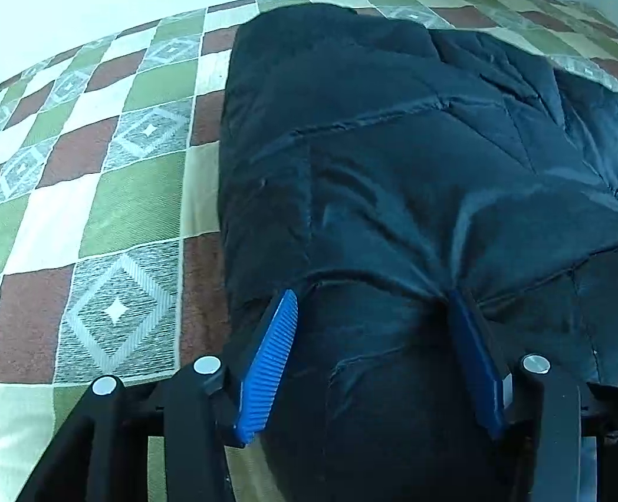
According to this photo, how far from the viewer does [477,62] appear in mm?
180

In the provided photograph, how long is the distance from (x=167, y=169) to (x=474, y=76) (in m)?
0.26

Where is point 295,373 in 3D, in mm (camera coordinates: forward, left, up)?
(112, 5, -39)

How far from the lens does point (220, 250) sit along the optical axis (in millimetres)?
248

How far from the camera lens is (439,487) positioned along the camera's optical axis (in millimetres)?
82

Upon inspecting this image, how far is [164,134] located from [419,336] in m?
0.33

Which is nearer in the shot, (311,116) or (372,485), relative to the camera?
(372,485)

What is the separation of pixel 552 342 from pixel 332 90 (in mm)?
152

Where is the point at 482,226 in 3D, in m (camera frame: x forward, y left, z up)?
(0.122, -0.063, 0.008)

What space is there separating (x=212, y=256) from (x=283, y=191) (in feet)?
0.39

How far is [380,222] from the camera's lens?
0.13m

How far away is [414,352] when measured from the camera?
10.7 centimetres

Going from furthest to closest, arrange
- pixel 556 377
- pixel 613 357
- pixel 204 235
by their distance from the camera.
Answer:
pixel 204 235 > pixel 613 357 > pixel 556 377

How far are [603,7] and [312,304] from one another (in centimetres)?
112.6

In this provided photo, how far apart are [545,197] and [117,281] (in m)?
0.27

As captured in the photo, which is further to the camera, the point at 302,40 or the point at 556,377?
the point at 302,40

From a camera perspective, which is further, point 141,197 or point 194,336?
point 141,197

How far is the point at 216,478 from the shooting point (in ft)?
0.17

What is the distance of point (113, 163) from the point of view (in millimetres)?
325

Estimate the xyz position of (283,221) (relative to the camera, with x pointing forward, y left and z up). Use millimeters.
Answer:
(140, 10, 11)

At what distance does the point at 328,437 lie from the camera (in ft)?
0.33

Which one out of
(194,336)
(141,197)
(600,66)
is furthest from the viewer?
(600,66)

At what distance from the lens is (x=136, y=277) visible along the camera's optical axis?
0.24 m
